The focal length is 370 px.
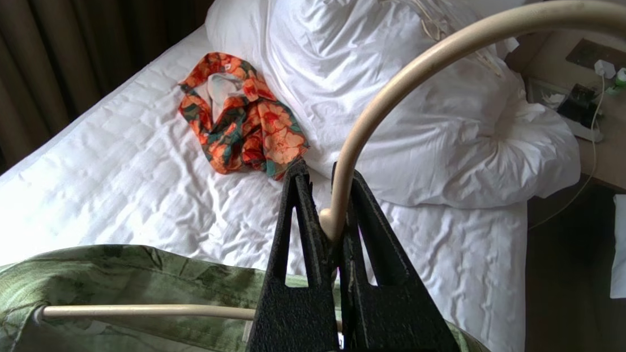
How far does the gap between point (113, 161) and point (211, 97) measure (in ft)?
1.003

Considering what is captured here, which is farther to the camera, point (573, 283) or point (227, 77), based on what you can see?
point (573, 283)

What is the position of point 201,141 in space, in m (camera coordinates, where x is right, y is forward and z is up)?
(-0.288, 0.927, 0.088)

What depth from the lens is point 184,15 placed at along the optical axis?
1.913 metres

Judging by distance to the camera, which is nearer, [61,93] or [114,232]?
[114,232]

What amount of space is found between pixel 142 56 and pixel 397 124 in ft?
4.979

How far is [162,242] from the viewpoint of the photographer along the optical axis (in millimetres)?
742

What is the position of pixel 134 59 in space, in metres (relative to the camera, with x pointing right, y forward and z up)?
(-0.900, 1.802, 0.588)

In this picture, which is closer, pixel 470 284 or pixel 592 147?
pixel 470 284

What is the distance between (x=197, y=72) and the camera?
3.401ft

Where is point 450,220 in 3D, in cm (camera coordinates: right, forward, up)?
(34.6, 93.4, -11.4)

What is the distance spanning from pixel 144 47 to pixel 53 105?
53.1 centimetres

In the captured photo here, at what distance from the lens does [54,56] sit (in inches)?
55.94

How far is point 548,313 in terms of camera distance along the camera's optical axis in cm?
158.2

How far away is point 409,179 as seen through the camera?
2.903 ft

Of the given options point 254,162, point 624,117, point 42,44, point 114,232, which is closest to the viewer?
point 114,232

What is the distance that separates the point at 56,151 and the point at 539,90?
1702mm

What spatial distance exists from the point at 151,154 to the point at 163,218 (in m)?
0.191

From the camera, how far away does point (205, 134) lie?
928 mm

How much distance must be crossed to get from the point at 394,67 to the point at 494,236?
0.494 metres

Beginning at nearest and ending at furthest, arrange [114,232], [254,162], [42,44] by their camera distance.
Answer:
[114,232] → [254,162] → [42,44]

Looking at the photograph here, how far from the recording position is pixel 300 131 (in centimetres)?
90.1

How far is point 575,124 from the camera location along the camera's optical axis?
144.1 cm
